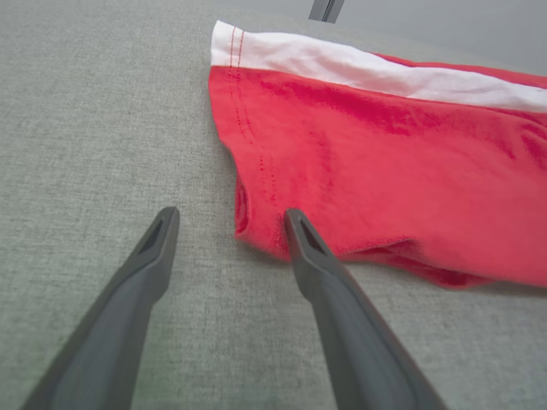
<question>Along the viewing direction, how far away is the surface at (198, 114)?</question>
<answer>6 in</answer>
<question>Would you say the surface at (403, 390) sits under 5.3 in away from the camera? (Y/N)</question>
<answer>Y</answer>
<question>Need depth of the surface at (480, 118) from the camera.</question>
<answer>7 in</answer>
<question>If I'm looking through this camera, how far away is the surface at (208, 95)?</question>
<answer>6 in</answer>
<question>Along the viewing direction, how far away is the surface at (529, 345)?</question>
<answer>5 in</answer>
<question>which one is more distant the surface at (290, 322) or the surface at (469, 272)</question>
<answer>The surface at (469, 272)</answer>
